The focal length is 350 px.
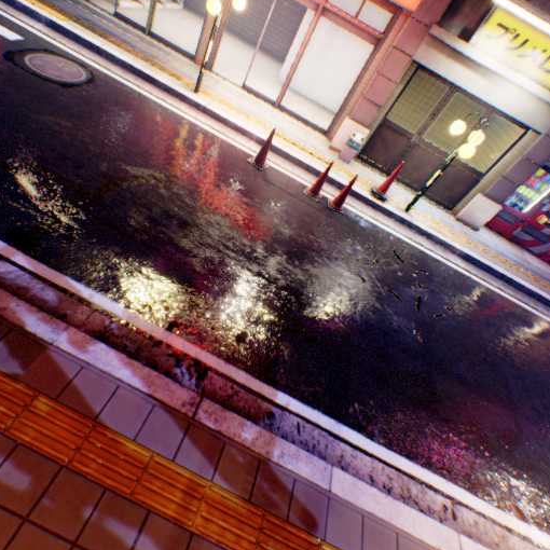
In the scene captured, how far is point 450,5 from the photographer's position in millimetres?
7193

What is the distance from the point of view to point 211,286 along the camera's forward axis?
4452 mm

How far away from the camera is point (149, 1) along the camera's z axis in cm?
1158

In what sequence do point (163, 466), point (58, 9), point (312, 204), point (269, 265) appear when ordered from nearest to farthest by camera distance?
point (163, 466) < point (269, 265) < point (312, 204) < point (58, 9)

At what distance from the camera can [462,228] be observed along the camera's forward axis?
9.54 metres

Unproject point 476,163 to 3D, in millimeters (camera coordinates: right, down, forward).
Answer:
(5845, -3286, 10277)

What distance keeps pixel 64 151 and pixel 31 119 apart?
879 mm

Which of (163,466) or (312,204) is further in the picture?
(312,204)

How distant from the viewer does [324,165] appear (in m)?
8.35

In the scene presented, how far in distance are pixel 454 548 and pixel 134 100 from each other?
8.41 meters

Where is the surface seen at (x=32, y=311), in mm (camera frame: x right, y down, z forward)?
(-2185, 321, 3009)

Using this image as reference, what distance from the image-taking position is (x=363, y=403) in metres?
4.31

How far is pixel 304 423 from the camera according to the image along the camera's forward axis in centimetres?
376

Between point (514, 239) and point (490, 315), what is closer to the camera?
point (490, 315)

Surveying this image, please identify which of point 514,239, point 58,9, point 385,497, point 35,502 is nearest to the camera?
point 35,502

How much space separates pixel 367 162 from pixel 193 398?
8317 millimetres

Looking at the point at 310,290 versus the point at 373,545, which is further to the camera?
the point at 310,290

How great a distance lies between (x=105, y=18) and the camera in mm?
8702

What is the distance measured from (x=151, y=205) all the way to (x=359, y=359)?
3.67 meters

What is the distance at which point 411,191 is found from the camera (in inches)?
383

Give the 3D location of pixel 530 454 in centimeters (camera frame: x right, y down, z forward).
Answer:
(345, 242, 503)

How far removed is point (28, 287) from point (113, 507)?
2.21 m

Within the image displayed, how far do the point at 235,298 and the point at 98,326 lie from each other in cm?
168
